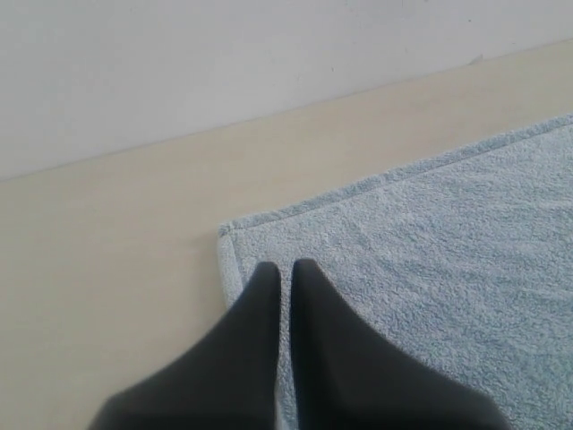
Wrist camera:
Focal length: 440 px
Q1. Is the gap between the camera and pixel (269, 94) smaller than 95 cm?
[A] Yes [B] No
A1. [A]

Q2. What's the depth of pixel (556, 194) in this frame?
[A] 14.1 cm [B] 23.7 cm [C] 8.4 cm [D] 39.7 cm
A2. [D]

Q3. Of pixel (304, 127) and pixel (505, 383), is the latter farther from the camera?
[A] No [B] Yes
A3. [A]

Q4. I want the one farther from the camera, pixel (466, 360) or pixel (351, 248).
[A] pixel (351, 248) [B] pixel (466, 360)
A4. [A]

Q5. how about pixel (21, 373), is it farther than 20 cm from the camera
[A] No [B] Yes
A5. [B]

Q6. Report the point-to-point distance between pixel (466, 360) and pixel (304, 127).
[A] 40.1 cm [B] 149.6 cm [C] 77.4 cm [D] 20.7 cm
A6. [A]

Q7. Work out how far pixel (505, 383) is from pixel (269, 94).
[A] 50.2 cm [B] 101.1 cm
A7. [A]

